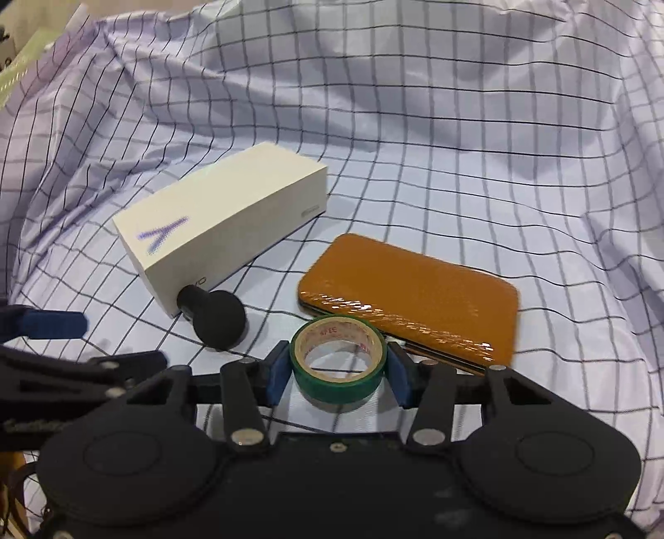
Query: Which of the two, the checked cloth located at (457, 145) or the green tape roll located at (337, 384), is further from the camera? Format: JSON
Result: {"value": "checked cloth"}
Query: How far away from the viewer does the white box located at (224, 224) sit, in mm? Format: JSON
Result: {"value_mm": 216}
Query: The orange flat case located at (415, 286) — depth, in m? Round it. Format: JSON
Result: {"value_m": 0.21}
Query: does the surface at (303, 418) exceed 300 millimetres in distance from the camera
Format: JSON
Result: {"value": false}
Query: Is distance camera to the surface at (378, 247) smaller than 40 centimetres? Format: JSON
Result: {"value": true}
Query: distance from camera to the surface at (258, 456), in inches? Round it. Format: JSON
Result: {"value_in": 2}
